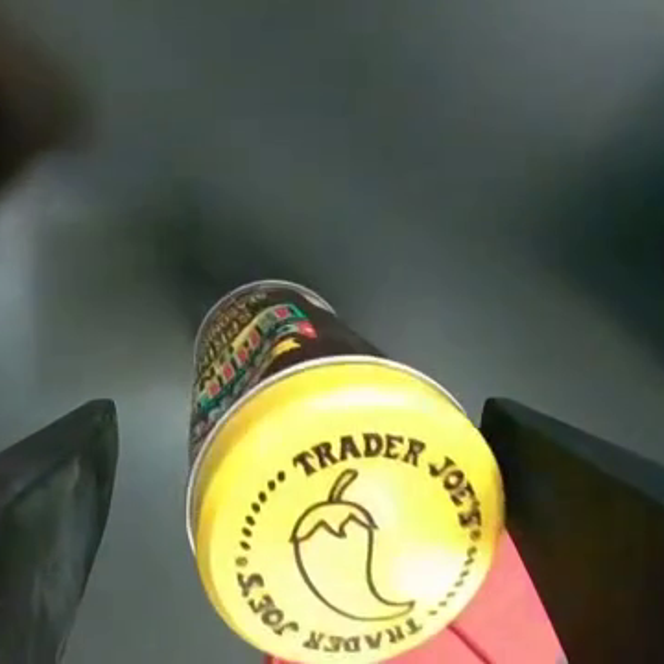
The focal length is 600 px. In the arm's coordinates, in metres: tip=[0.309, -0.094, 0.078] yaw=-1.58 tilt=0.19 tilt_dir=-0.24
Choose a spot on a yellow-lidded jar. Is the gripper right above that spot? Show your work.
Yellow-lidded jar: at (343, 508)
Spot straight below the gripper: (319, 428)
Offset right in the picture ≈ 0.000 m
Offset up in the picture ≈ -0.003 m
Picture right, in the arm's axes = (cos(yaw), sin(yaw)) = (cos(-1.58), sin(-1.58)) = (-0.009, -1.000)
Picture up, in the arm's axes = (-sin(yaw), cos(yaw)) = (1.000, -0.009)
Move = offset right × picture right + offset up × picture up = 0.000 × (-0.009, -1.000) + (-0.003) × (1.000, -0.009) = (-0.003, 0.000) m
Goal = tip + move = (0.309, -0.094) + (-0.003, 0.000) = (0.306, -0.094) m
Distance to move = √((-0.003)² + 0.000²) = 0.003 m
Lined up (within 0.02 m)? 0.003 < 0.02, so yes
